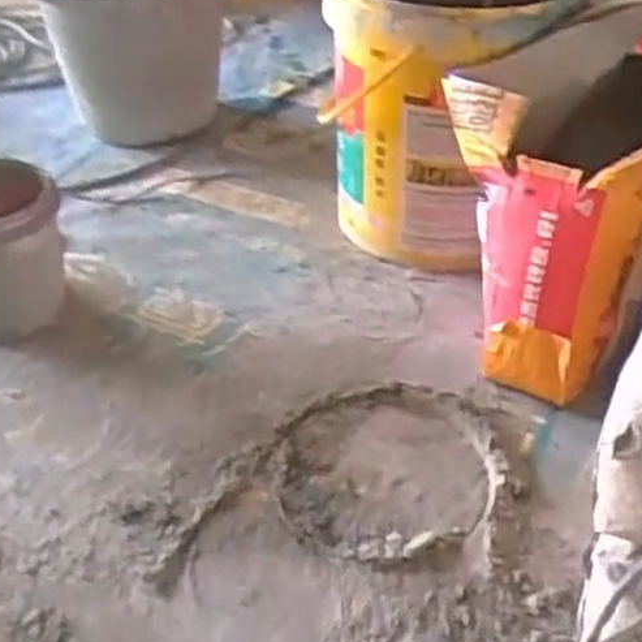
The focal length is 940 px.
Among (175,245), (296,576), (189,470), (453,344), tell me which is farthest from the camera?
(175,245)

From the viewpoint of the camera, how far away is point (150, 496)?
2.878 feet

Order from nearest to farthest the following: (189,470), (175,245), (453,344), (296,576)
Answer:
(296,576) < (189,470) < (453,344) < (175,245)

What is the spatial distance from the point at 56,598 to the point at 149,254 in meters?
0.50

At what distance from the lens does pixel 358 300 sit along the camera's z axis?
43.59 inches

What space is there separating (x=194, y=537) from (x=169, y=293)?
36.2cm

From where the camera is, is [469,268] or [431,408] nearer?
[431,408]

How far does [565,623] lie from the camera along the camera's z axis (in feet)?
2.53

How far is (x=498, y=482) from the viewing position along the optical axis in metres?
0.88

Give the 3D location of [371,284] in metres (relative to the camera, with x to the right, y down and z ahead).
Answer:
(0.061, -0.044, 1.128)

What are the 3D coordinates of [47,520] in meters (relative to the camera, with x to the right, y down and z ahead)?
(-0.252, 0.183, 0.862)

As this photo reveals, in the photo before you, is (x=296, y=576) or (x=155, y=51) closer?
(x=296, y=576)

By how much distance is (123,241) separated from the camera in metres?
1.20

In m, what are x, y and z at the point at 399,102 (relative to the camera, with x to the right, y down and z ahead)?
(0.084, -0.236, 1.007)

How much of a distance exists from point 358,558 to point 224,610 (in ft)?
0.40

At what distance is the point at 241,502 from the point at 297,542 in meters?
0.07

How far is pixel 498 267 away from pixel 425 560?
11.70 inches

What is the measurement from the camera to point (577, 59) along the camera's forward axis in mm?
1055

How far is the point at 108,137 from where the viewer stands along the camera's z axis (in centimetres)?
138.2

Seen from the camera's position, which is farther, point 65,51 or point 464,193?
point 65,51

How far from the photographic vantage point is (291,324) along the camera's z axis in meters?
1.08

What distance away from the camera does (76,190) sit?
1272 millimetres

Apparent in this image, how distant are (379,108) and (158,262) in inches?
13.51
